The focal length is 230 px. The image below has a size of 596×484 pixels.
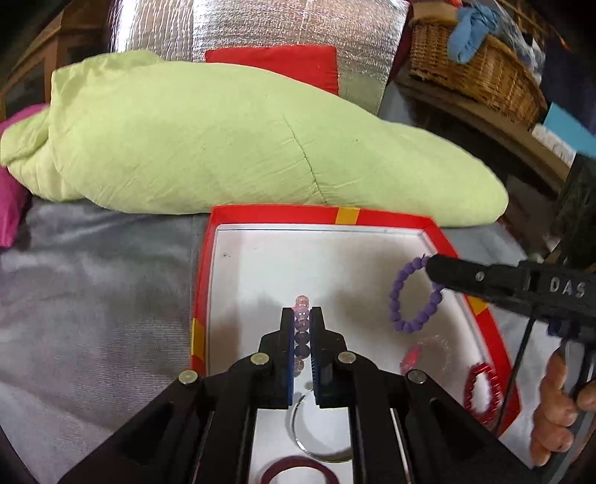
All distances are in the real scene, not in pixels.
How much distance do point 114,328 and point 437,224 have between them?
0.398 meters

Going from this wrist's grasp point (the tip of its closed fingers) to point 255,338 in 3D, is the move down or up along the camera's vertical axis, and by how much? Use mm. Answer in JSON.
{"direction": "down", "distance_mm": 26}

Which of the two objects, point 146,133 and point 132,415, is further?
point 146,133

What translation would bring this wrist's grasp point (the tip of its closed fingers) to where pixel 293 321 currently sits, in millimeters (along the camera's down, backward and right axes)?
(-1, 17, -2)

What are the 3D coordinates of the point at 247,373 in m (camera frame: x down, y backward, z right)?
(0.041, -0.070, -0.017)

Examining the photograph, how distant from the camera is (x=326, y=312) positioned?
18.1 cm

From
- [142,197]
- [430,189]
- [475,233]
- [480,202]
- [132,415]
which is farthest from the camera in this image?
[475,233]

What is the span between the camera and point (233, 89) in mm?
161

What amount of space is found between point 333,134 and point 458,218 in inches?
9.14

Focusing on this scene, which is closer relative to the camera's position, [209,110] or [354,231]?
[209,110]

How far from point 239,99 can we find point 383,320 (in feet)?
0.761

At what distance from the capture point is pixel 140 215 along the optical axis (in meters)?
0.232

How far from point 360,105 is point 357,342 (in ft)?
2.711

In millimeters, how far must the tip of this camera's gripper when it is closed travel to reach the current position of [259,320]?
51

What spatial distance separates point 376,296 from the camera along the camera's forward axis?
0.199 meters

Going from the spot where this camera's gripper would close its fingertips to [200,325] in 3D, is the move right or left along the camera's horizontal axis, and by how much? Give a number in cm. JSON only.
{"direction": "left", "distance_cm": 6.6}

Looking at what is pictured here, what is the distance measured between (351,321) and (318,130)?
0.172 meters

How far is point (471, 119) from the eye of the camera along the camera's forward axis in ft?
1.317

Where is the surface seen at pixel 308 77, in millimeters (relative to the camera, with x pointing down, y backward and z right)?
(-532, -530, 33)

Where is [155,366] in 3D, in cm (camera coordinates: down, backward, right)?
(8.3, -13.3, -10.7)

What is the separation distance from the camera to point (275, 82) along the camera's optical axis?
182 mm

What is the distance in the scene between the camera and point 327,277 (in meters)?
0.204

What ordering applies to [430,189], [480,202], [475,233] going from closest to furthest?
1. [430,189]
2. [480,202]
3. [475,233]

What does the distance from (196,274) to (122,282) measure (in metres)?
0.080

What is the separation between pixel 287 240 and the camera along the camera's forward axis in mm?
226

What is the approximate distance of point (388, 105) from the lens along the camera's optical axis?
0.728m

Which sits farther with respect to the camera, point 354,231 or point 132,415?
point 354,231
